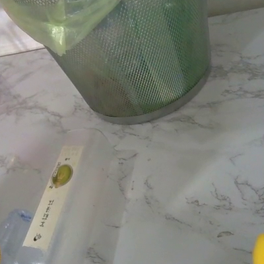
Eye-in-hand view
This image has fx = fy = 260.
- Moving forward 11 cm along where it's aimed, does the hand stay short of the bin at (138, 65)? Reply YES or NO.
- YES
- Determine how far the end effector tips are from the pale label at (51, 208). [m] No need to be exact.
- 0.20 m
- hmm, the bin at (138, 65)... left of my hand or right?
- right
